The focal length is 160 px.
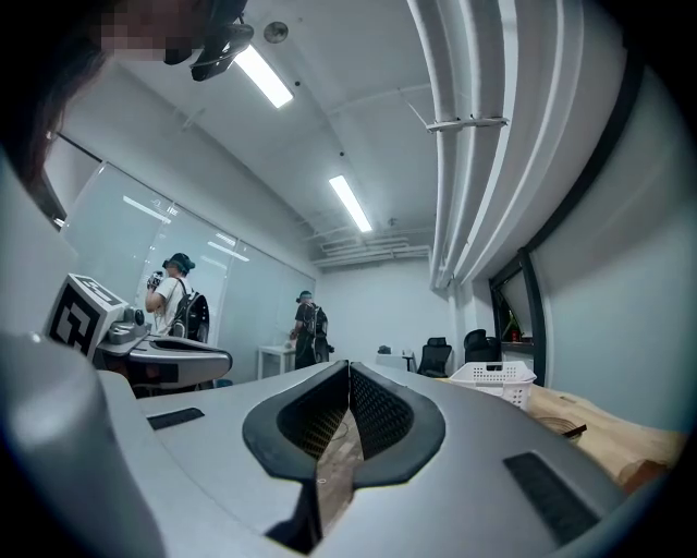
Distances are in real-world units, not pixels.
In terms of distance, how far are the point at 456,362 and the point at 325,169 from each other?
3.68 meters

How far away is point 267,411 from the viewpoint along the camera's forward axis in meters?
0.05

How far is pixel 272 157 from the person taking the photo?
2.01 m

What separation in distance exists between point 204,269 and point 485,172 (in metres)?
3.11

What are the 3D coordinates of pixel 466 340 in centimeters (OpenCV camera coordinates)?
(100.0, 51.7, 117.9)

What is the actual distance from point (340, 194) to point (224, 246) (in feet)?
6.18

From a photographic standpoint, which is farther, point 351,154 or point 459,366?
point 459,366

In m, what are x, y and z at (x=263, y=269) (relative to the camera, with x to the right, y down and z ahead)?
(-1.528, -0.179, 2.732)

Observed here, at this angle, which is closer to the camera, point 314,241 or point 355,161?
point 355,161

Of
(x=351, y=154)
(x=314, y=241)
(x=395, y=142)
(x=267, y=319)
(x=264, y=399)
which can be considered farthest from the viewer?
(x=314, y=241)

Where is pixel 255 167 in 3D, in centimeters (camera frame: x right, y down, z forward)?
(-151.8, -182.8, 215.6)

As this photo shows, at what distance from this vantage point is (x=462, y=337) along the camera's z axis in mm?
2322

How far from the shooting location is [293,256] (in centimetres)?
340.5

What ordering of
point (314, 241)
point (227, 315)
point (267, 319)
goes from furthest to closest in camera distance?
1. point (314, 241)
2. point (267, 319)
3. point (227, 315)

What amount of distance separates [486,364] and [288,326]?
3.24 metres

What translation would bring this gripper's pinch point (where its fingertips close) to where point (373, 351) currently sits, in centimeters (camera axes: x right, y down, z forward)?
(48.9, 138.5, 302.1)

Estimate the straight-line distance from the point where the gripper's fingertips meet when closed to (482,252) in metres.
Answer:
2.11

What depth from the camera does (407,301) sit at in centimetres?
320.6

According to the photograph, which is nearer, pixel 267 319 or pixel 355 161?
pixel 355 161

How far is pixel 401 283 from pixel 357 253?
3.774 ft

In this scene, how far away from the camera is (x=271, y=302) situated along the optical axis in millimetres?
2868

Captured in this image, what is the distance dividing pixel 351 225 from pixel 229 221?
2.20 metres

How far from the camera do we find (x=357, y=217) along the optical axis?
2.44 metres

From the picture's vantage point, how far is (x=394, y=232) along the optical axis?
3.31 m

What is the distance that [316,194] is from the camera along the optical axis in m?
2.71

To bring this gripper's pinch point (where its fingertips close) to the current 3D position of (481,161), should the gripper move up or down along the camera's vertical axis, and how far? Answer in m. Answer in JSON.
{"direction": "up", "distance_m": 0.726}

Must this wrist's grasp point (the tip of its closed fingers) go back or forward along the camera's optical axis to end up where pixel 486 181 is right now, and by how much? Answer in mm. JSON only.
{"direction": "forward", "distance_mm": 664}
